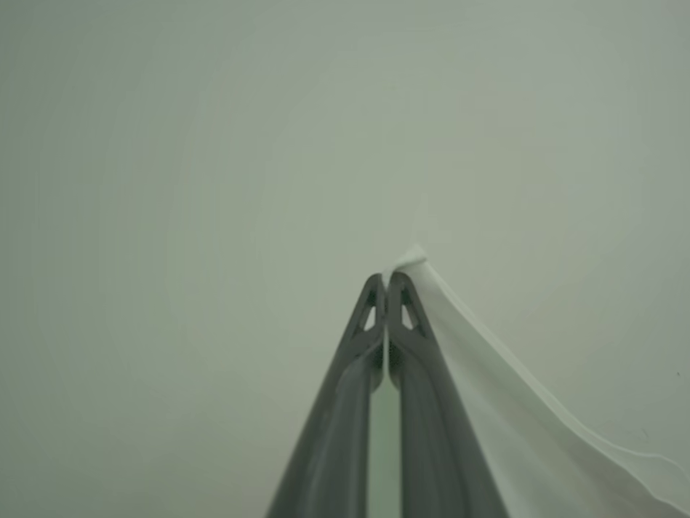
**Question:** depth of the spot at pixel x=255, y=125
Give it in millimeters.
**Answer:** Along the camera's viewing axis, the spot at pixel x=255, y=125 is 376 millimeters out.

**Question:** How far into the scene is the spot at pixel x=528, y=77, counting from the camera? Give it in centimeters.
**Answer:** The camera sees the spot at pixel x=528, y=77 at a depth of 43.8 centimeters.

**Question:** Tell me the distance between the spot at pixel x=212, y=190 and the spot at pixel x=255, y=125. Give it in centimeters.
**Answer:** As the crow flies, the spot at pixel x=212, y=190 to the spot at pixel x=255, y=125 is 8.0 centimeters.

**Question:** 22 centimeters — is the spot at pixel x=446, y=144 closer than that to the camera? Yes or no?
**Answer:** No

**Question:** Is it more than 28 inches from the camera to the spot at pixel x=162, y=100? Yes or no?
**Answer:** No

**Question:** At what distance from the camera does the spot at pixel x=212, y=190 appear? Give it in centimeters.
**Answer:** Looking through the camera, the spot at pixel x=212, y=190 is about 36.5 centimeters away.

